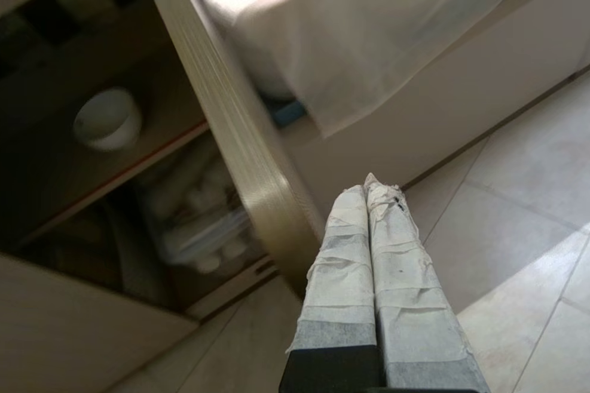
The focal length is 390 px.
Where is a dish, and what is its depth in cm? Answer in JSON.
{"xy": [107, 119], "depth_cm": 69.9}
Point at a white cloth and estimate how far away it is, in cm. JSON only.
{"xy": [357, 54], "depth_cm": 65.5}
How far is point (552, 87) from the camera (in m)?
1.085
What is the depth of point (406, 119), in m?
0.809
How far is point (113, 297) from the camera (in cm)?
71.2
